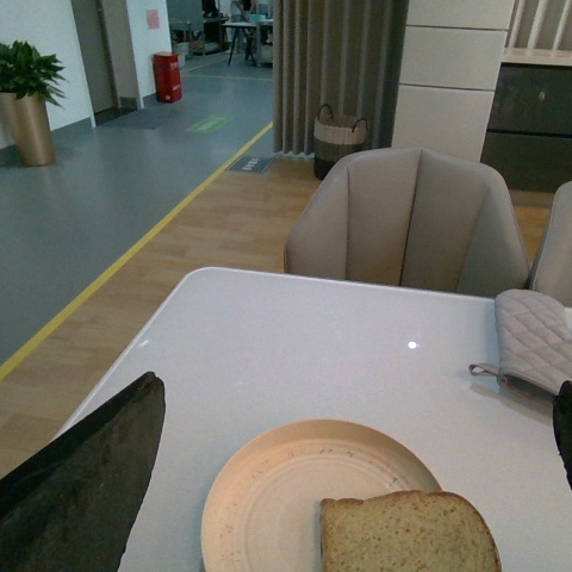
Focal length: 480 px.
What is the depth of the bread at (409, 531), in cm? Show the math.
Physical size ≈ 13.9 cm
Edges: (321, 531), (490, 531)
Size in the image = 490 - 321 = 169 px
Distance from the camera = focal length × physical size / size in the image = 480 × 13.9 / 169 = 39.5 cm
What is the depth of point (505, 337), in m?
0.661
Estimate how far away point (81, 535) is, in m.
0.072
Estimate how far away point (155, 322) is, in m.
0.720
